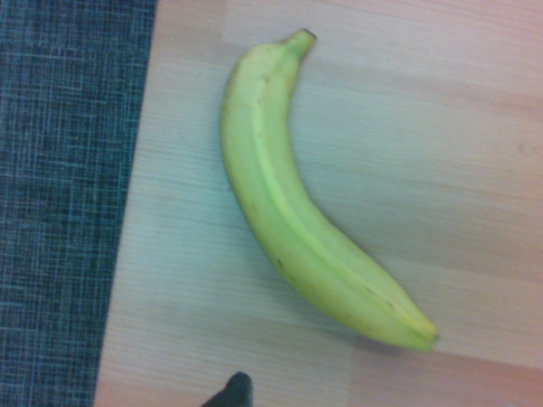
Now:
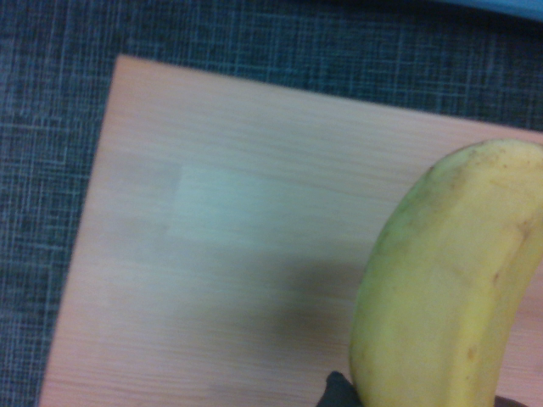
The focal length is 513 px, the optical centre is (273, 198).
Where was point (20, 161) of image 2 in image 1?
[40, 87]
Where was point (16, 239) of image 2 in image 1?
[38, 157]
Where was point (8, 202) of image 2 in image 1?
[30, 124]
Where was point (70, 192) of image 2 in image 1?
[88, 115]
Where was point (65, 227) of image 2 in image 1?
[84, 147]
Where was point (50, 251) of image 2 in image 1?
[71, 168]
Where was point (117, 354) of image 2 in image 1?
[186, 129]
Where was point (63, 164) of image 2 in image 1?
[79, 90]
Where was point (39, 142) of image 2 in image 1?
[57, 69]
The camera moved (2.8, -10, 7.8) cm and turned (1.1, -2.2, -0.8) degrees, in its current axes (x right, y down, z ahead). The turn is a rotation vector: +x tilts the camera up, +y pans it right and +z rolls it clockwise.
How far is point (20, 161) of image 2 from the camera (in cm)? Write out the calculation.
In image 1: (40, 87)
Lens distortion: small
With the camera's turn undone = (40, 87) rotated by (-1.1, 2.2, 0.8) degrees = (66, 96)
Parallax in y = 96 - 161 = -65 px
Pixels from centre = 96 - 198 = -102 px
Depth = (focal length * move down - pixels from centre * move ahead) / parallax = (513 * (-10) - (-102) * 7.8) / (-65) = (-5130 - (-795.6)) / (-65) = -4334.4 / (-65) = 66.7 cm
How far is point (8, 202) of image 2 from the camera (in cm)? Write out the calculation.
In image 1: (30, 124)
Lens distortion: small
With the camera's turn undone = (30, 124) rotated by (-1.1, 2.2, 0.8) degrees = (55, 132)
Parallax in y = 132 - 202 = -70 px
Pixels from centre = 132 - 198 = -66 px
Depth = (focal length * move down - pixels from centre * move ahead) / parallax = (513 * (-10) - (-66) * 7.8) / (-70) = (-5130 - (-514.8)) / (-70) = -4615.2 / (-70) = 65.9 cm
